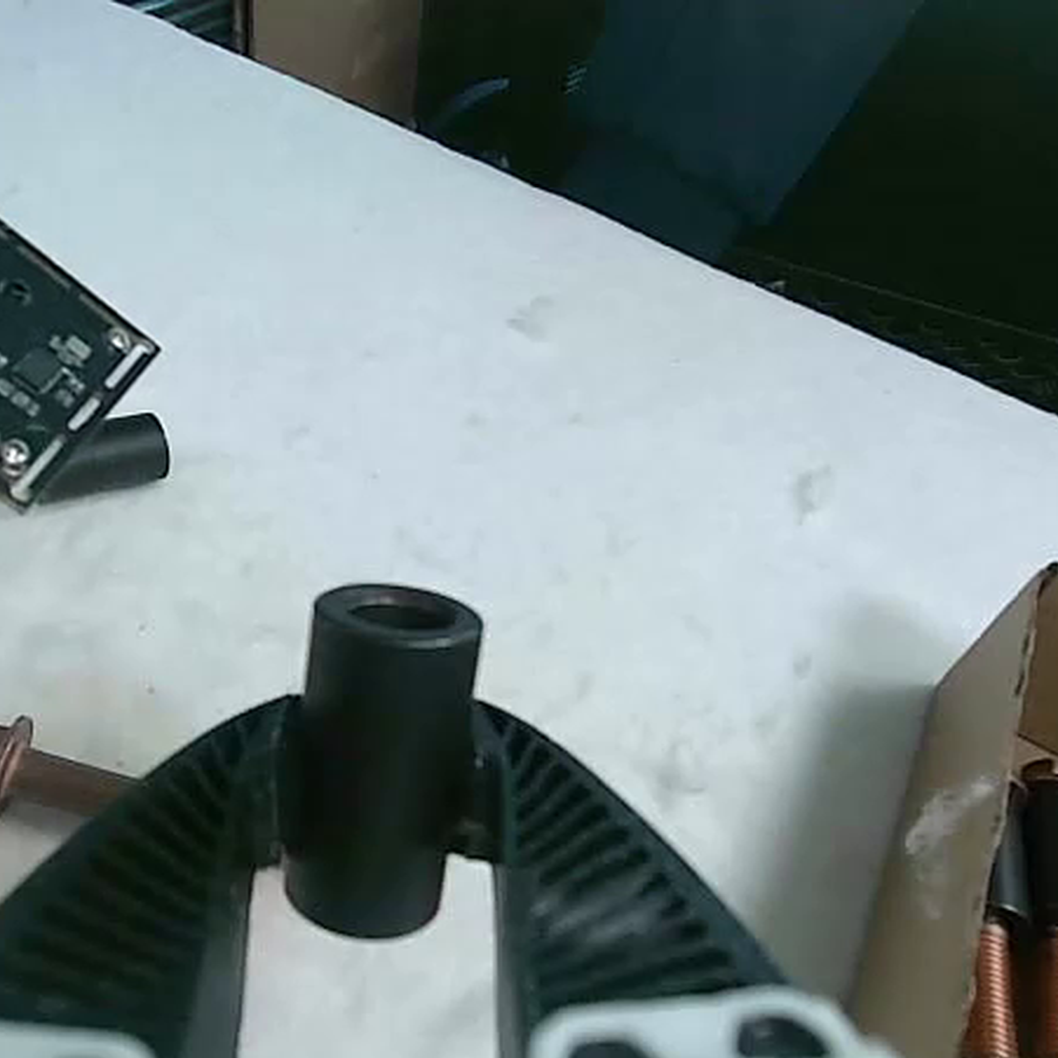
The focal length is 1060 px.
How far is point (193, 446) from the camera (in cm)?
29.4
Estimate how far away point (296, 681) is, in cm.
24.6
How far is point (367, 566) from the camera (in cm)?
27.5
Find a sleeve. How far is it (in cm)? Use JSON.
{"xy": [381, 702], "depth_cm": 11.8}
